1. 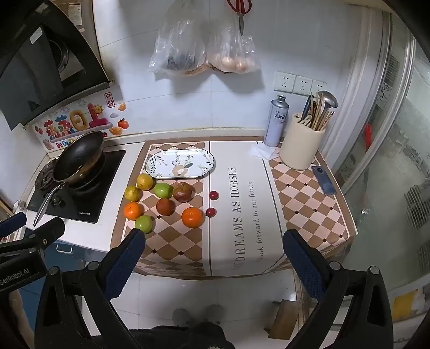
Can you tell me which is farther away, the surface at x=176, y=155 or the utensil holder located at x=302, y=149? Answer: the surface at x=176, y=155
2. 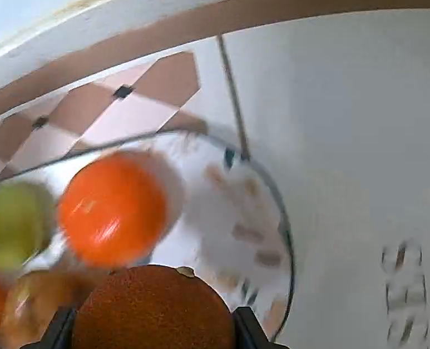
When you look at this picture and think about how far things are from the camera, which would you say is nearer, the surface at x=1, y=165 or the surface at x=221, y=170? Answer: the surface at x=221, y=170
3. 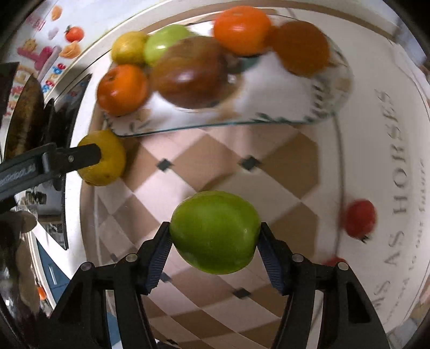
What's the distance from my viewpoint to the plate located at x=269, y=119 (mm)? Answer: approx. 108 mm
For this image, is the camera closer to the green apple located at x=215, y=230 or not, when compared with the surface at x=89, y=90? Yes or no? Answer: yes
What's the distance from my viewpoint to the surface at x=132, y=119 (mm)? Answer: approx. 160 mm
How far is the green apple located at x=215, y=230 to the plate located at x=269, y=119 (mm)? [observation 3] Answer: approx. 84 mm
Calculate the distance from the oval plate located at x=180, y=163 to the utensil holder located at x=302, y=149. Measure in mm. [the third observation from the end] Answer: approx. 487 mm
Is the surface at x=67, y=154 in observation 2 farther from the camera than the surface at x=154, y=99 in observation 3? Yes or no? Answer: yes
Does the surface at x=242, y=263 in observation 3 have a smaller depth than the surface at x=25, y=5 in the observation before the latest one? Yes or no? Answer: yes
